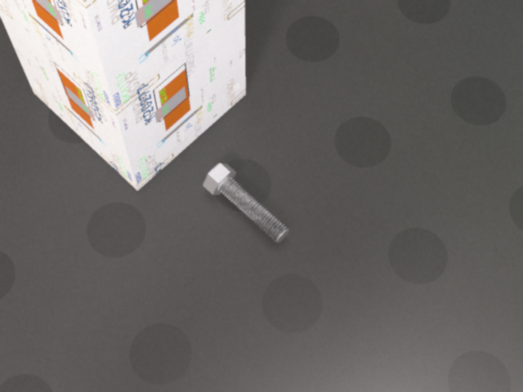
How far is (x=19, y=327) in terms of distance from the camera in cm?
38.1

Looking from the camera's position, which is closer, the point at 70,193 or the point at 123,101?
the point at 123,101

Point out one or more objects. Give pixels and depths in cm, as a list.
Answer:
- bolt [243,201]: 39.3 cm

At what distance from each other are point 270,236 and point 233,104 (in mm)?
67

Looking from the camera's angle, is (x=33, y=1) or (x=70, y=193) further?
(x=70, y=193)

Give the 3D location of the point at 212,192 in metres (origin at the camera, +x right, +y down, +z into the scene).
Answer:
(-0.021, -0.002, 0.397)

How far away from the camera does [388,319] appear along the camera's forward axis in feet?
1.258

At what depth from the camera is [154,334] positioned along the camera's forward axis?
1.247 ft

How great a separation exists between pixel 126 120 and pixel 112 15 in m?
0.064

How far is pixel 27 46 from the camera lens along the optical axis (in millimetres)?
367

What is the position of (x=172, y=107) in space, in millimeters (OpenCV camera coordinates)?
(-35, -35, 372)

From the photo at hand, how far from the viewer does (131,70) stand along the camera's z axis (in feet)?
1.066

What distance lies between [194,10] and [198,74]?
0.142 feet

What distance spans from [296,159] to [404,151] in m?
0.048

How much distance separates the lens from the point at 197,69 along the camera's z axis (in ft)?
1.200

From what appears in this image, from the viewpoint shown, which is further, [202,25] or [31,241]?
[31,241]

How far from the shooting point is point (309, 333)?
1.249 ft

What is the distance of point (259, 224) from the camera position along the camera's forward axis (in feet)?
1.282
